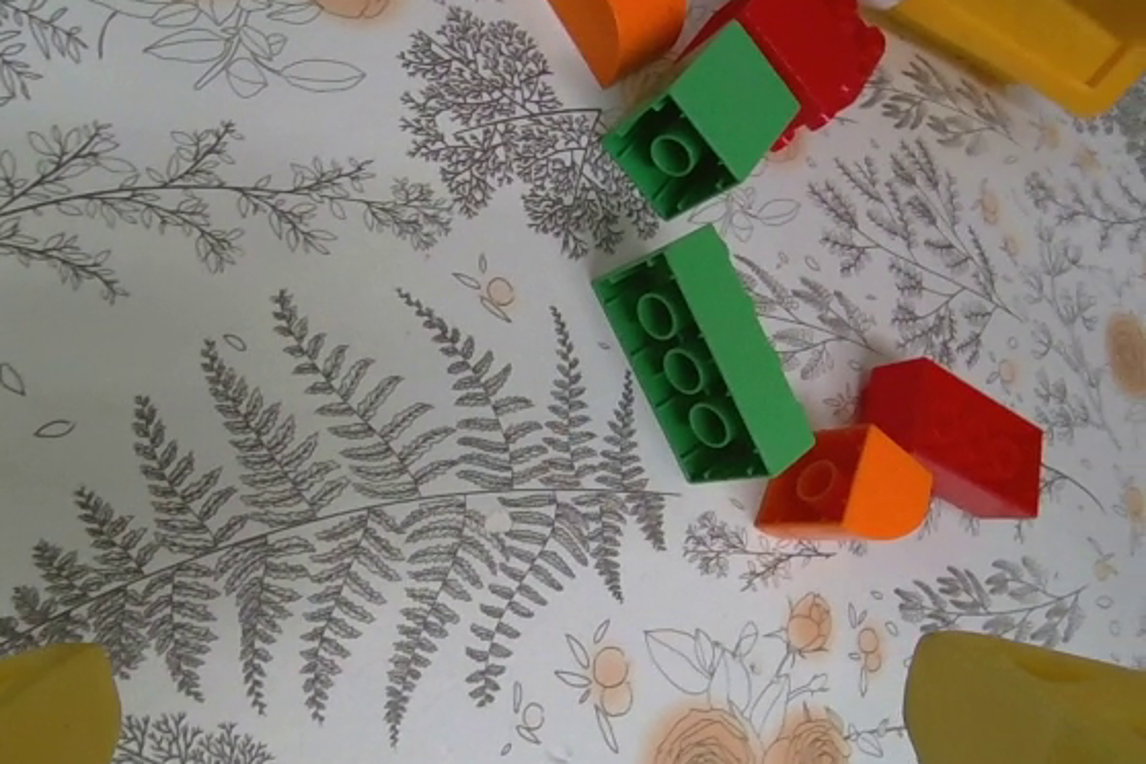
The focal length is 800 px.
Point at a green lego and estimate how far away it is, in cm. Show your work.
Pixel: (678, 307)
Endpoints: (653, 254), (758, 474)
Size in the image = √((758 − 653)² + (474 − 254)²) = 244 px
Physical size ≈ 6.2 cm
Depth = focal length × physical size ÷ size in the image = 800 × 6.2 ÷ 244 = 20.3 cm
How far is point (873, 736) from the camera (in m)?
0.242
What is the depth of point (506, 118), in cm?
21.7
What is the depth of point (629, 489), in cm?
21.5
